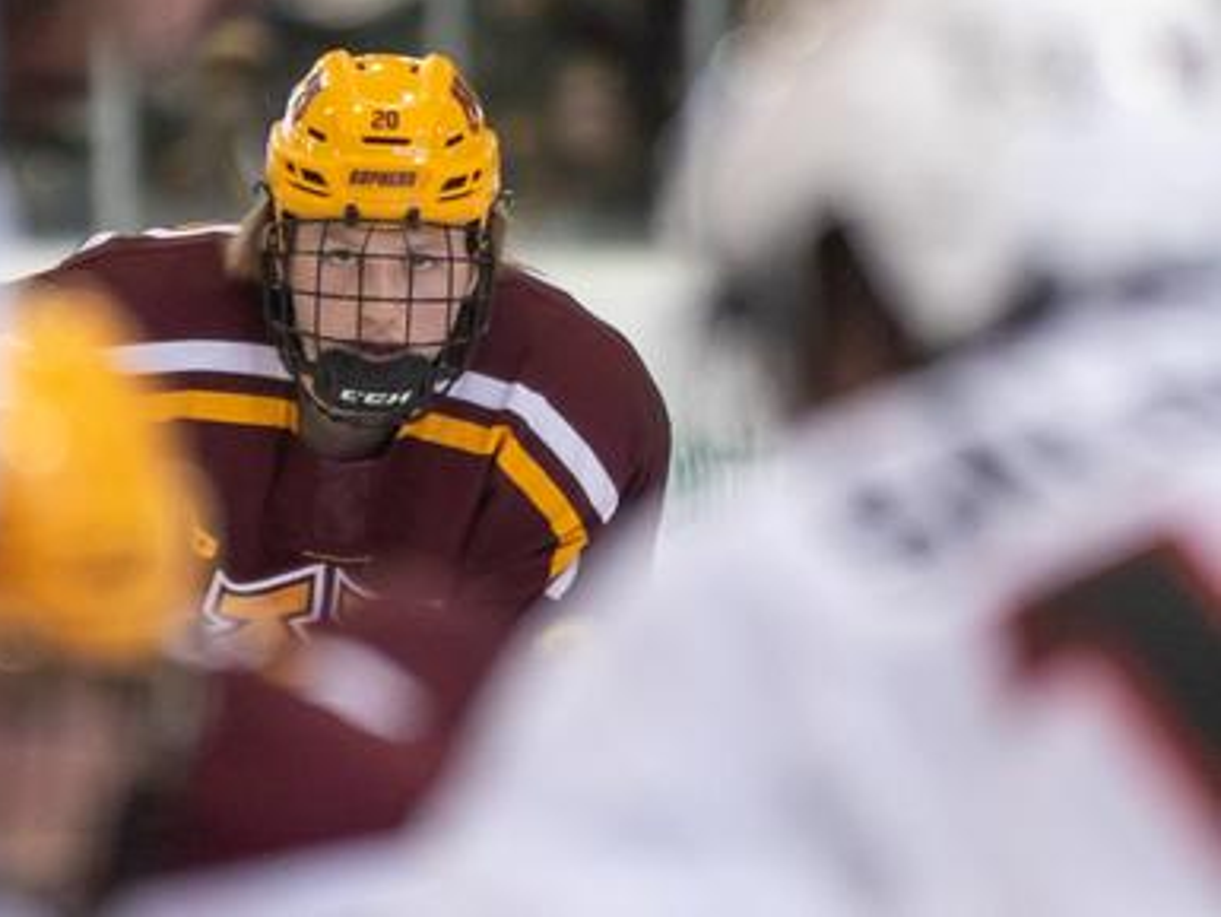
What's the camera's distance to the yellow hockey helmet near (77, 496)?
3.25 meters
